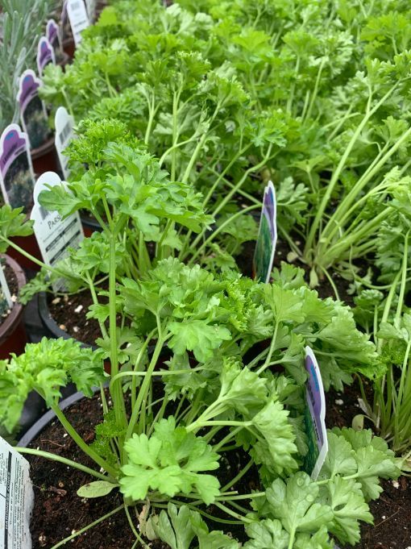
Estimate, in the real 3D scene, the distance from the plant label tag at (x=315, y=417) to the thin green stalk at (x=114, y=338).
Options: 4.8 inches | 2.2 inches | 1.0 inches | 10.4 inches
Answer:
4.8 inches
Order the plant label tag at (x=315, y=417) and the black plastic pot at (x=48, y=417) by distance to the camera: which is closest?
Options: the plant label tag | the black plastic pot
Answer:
the plant label tag
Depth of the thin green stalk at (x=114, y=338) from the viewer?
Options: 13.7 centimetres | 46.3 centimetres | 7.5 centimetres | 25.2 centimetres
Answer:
46.3 centimetres
